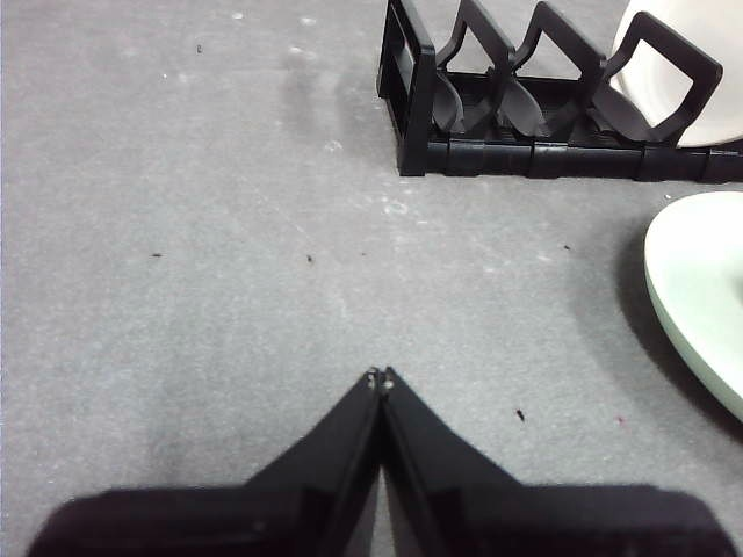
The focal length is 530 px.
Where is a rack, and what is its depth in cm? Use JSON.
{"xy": [569, 127], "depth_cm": 34.1}
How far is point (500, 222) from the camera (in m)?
0.312
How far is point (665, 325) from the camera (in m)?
0.236
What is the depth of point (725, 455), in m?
0.216
